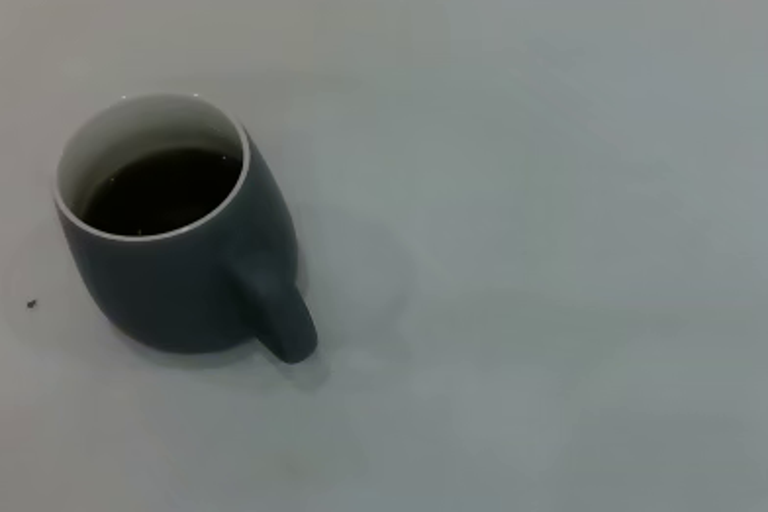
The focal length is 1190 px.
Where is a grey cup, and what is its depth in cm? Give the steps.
Position in the image: (179, 250)
Edges: (150, 96), (203, 352)
Size in pixels = sqrt((203 - 150)**2 + (352 - 96)**2) = 261 px
Real size ~ 11.4 cm
Depth = focal length * real size / size in pixels = 1190 * 11.4 / 261 = 52.0 cm
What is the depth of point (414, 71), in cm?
63.5
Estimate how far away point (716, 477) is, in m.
0.519
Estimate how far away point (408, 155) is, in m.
0.607
